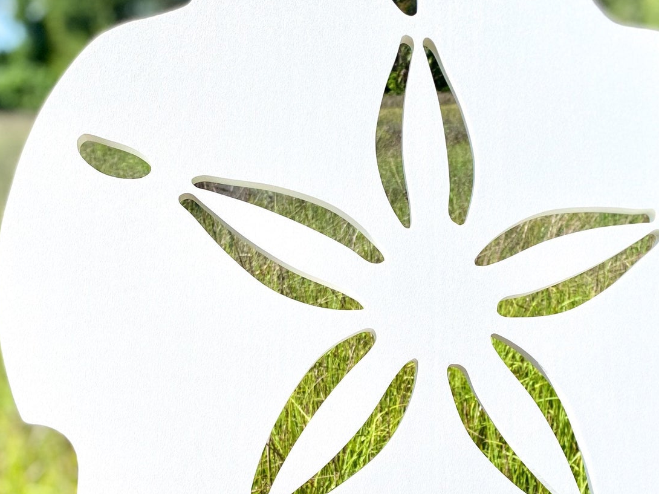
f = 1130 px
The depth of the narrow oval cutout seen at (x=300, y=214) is 59.7cm.
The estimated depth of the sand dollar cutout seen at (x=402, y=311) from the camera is 59.8cm.
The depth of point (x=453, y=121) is 61.3cm.
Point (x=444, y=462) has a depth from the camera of 59.7cm.
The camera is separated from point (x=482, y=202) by 60.0cm.
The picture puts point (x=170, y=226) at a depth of 58.5cm.
